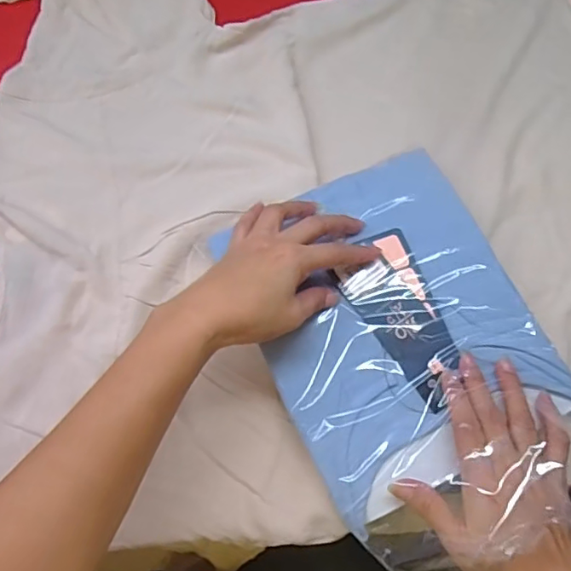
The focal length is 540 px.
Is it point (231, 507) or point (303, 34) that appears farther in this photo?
point (303, 34)

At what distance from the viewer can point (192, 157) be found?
507mm

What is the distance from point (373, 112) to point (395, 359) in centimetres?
24.9

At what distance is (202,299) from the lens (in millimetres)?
352

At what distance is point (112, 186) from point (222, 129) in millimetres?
115

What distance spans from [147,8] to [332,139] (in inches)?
9.36

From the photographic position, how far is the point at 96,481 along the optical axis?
0.308m

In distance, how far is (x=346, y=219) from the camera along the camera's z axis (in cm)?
42.3

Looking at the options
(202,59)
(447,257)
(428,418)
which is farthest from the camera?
(202,59)

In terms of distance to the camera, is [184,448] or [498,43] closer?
[184,448]

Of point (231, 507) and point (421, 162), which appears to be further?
point (421, 162)

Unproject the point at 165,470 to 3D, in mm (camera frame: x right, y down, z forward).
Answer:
(-90, 140, 410)

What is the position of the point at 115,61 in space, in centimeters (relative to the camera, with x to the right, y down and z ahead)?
(-17.0, -22.4, 55.1)

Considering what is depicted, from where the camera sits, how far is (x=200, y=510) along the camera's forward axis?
1.322 ft

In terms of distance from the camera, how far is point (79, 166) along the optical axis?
0.499 m

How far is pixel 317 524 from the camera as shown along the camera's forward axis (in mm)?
398

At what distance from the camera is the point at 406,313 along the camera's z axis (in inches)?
16.37

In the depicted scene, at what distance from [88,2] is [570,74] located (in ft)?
1.608

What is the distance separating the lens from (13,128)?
513 millimetres

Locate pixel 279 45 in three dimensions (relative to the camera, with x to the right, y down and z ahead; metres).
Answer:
(-0.005, -0.235, 0.534)

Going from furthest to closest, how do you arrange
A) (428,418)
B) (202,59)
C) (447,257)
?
(202,59) > (447,257) > (428,418)

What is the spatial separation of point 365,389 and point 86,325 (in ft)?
0.765

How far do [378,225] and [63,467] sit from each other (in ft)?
0.939
